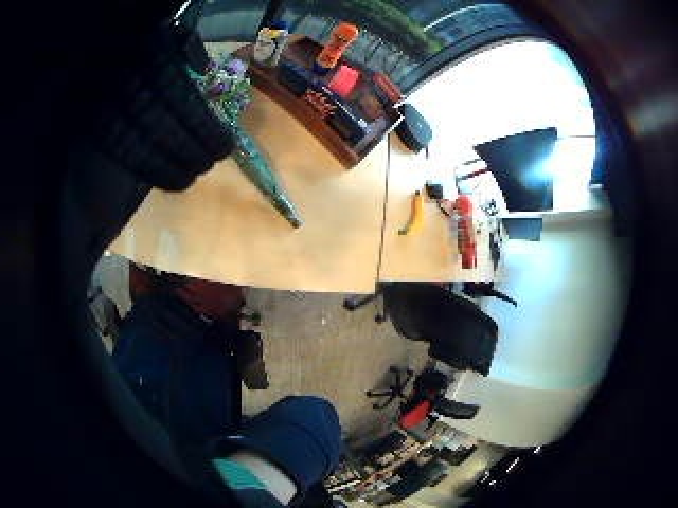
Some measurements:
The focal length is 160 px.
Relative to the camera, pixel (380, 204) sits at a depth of 0.41 m.
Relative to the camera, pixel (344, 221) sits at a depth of 0.35 m.
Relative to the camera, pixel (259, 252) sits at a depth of 0.26 m.
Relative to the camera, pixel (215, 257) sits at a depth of 0.22 m.
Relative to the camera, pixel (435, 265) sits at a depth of 0.53 m.
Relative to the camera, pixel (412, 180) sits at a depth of 0.48 m.
